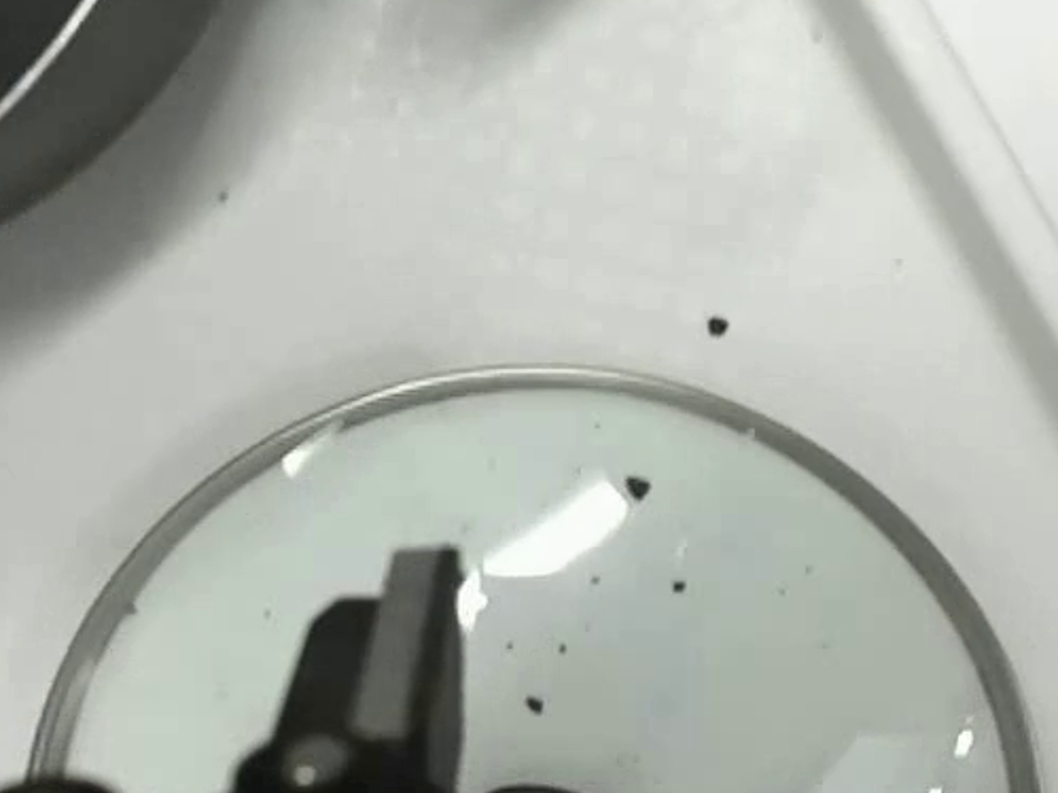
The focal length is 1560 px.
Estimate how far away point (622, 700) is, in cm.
39.1
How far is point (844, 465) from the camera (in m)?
0.39
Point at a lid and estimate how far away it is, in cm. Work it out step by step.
Location: (730, 654)
Edges: (145, 541), (1030, 746)
Size in pixels = sqrt((1030 - 145)**2 + (746 - 541)**2) = 908 px
True size ~ 22.7 cm
Distance from the camera = focal length * true size / size in pixels = 1560 * 22.7 / 908 = 39.0 cm
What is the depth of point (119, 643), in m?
0.39
